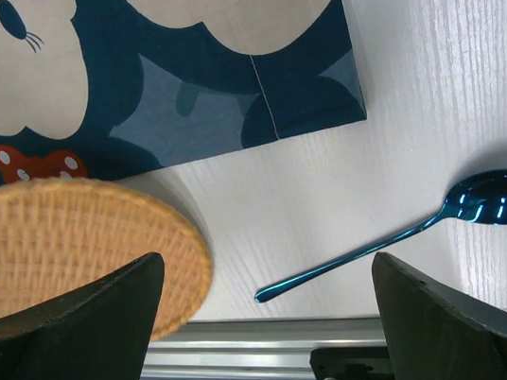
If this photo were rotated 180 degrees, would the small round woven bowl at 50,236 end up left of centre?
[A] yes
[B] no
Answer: [B]
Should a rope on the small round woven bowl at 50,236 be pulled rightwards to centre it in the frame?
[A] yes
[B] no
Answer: [A]
